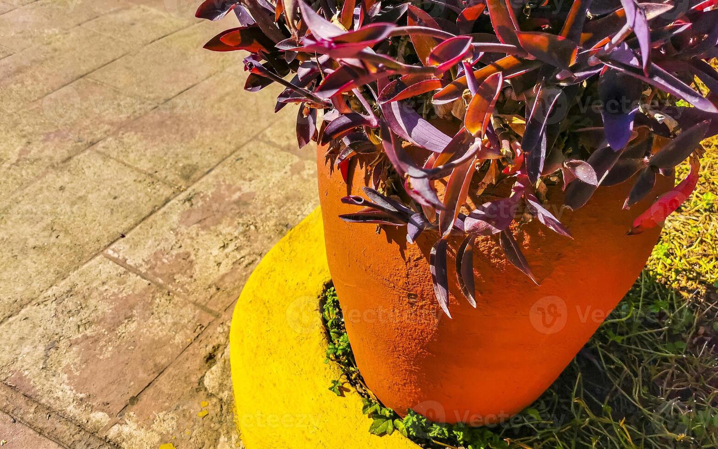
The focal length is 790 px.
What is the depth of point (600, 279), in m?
1.02
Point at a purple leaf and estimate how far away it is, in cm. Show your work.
Location: (483, 74)
Edges: (433, 97), (538, 61)
Span in the image = √((538 − 433)² + (97 − 61)²) = 111 px
Physical span ≈ 11.6 cm
Depth = focal length × physical span / span in the image = 790 × 11.6 / 111 = 82.6 cm
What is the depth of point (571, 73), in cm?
79.6
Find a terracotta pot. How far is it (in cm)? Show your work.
Location: (501, 317)
Edges: (346, 323), (636, 277)
Span in the image = √((636 − 346)² + (323 − 277)²) = 294 px
Physical span ≈ 40.1 cm
Depth = focal length × physical span / span in the image = 790 × 40.1 / 294 = 107.8 cm
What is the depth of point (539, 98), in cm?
80.6
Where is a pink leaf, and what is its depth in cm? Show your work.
Location: (668, 202)
Edges: (629, 235), (700, 167)
Span in the image = √((700 − 629)² + (235 − 167)²) = 98 px
Physical span ≈ 11.3 cm
Depth = focal length × physical span / span in the image = 790 × 11.3 / 98 = 91.1 cm
